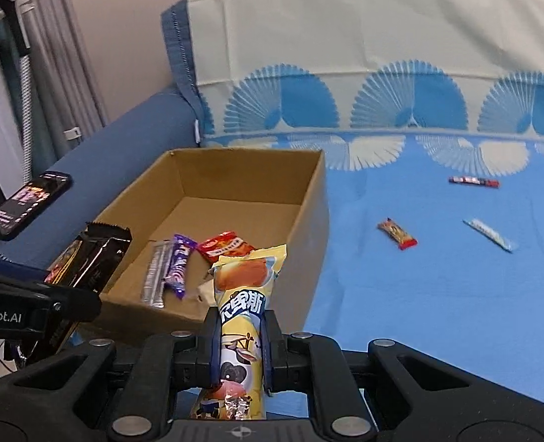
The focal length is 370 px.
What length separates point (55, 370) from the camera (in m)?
0.07

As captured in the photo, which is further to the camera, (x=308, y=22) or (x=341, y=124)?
(x=341, y=124)

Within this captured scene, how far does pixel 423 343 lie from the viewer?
397 mm

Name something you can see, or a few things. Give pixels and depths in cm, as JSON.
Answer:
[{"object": "slim yellow cake wrapper", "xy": [243, 295], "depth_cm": 13.6}]

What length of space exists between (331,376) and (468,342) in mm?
395

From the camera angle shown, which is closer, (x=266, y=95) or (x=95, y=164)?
(x=95, y=164)

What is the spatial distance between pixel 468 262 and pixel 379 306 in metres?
0.16

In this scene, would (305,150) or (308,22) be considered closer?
(305,150)

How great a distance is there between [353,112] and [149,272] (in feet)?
1.84

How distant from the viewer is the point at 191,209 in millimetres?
654

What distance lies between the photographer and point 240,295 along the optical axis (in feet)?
0.45

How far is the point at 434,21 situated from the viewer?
66.3 centimetres

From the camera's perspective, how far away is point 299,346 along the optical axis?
99 millimetres

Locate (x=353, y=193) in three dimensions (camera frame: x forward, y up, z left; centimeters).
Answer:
(67.4, 5.0, -15.0)

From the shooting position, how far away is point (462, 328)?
40.2 cm

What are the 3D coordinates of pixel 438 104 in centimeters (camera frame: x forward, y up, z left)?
(74.0, 25.7, -37.3)

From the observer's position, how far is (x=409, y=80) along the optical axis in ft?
2.42

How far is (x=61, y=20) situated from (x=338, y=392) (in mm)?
1288
